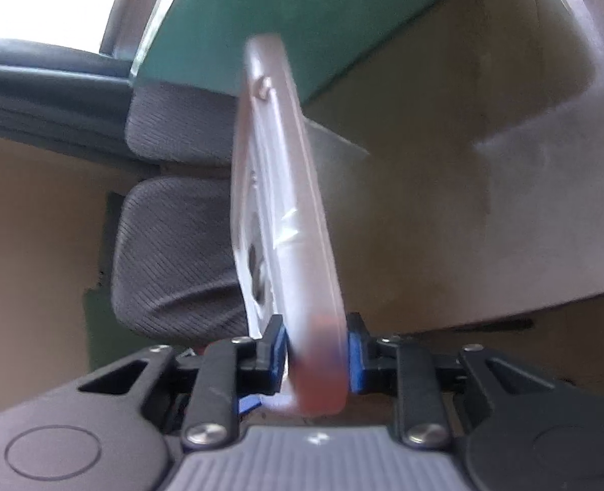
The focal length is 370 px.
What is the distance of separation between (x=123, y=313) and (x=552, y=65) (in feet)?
2.640

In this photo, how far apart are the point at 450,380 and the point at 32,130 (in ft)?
3.986

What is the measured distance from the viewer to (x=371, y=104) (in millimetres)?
245

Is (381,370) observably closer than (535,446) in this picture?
No

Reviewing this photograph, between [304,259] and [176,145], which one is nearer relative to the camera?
[304,259]

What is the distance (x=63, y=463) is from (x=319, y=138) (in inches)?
11.10

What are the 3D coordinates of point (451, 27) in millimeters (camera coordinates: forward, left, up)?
(190, -91, 133)

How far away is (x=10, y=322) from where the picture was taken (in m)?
1.198

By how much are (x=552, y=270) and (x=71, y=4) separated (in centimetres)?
132.9

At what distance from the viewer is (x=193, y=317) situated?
29.93 inches

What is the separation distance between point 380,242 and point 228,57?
0.535 feet

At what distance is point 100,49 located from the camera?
0.989 m

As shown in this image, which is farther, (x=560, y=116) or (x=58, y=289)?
(x=58, y=289)

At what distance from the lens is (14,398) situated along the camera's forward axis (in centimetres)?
113.5

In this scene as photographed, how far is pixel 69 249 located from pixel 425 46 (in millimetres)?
1606

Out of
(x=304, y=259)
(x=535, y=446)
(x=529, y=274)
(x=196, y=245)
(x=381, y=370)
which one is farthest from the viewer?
(x=196, y=245)

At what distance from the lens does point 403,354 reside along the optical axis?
3.37 inches

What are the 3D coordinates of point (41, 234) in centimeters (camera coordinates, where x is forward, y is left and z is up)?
(131.9, 110.7, 3.9)

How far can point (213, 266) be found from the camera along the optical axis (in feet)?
2.552

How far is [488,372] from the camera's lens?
73 millimetres

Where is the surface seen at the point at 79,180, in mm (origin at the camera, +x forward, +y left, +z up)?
(1424, 976, 273)

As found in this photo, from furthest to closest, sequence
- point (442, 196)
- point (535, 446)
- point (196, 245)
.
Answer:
point (196, 245)
point (442, 196)
point (535, 446)

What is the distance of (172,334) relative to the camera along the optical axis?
75.0 cm
